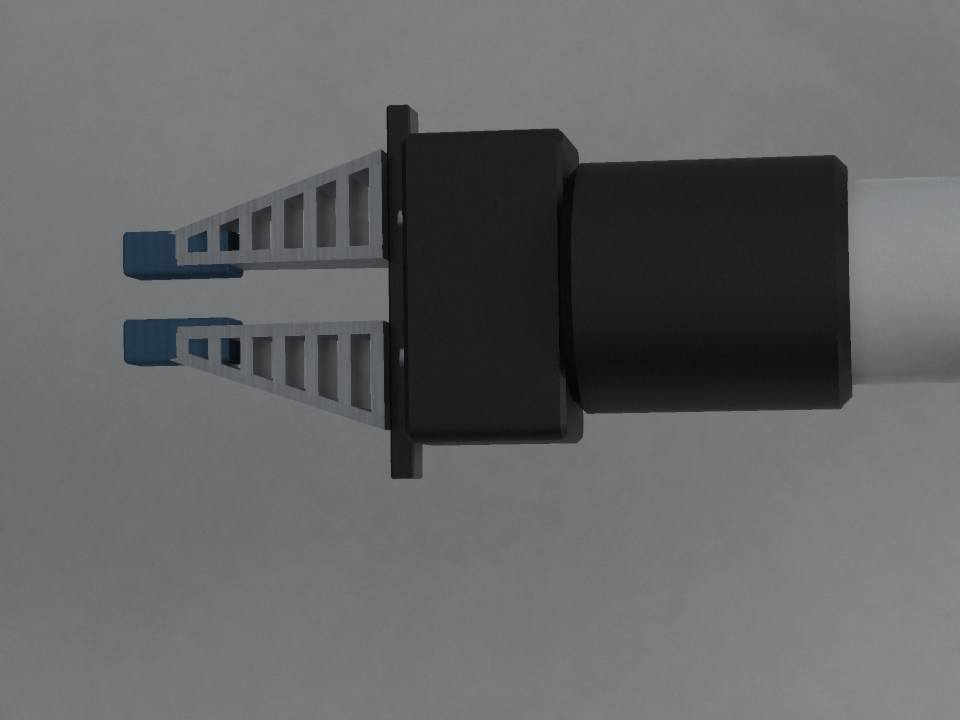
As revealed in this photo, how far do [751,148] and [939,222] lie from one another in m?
0.288

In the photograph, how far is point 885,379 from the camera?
0.650 m

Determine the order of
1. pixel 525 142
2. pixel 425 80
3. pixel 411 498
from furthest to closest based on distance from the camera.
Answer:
1. pixel 425 80
2. pixel 411 498
3. pixel 525 142

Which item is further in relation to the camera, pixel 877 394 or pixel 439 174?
pixel 877 394

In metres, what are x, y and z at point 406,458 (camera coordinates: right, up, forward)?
(-0.018, -0.024, 0.664)

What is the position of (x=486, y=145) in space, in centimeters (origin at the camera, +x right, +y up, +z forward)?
(0.2, 5.2, 65.1)

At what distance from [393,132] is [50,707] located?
24.5 cm

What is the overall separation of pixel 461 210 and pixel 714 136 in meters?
0.286

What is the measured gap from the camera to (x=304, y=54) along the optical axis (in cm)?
94.1

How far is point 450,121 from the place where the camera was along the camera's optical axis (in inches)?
36.44

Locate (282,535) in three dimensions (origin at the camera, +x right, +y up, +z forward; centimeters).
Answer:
(-6.2, -5.6, 84.4)

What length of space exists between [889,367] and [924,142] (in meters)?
0.292

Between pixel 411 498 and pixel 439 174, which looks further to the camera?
pixel 411 498

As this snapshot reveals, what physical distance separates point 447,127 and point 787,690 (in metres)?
0.237

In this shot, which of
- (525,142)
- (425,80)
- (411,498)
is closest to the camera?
(525,142)

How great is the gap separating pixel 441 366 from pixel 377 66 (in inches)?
12.14

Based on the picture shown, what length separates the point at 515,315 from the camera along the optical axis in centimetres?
64.7

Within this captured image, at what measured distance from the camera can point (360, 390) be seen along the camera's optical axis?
26.46 inches

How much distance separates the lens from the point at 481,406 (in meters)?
0.647

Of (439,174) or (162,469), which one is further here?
(162,469)

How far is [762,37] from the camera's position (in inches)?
37.09

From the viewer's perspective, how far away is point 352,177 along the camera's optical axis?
2.191 ft

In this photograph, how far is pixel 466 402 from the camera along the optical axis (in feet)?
2.126
